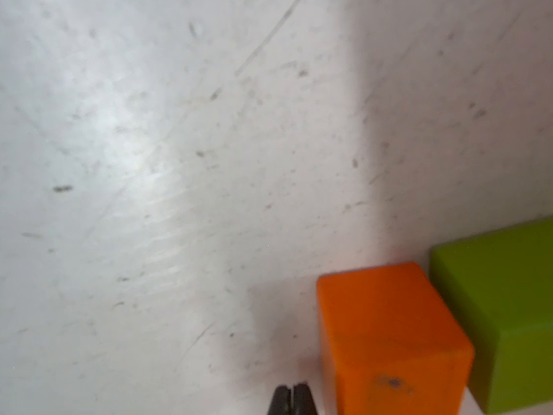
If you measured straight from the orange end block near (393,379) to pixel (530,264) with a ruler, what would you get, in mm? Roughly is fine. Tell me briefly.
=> Approximately 42 mm.
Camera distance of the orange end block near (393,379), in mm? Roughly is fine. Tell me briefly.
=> Depth: 69 mm.
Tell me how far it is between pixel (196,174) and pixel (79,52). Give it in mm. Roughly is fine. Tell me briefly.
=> Estimated: 30 mm.
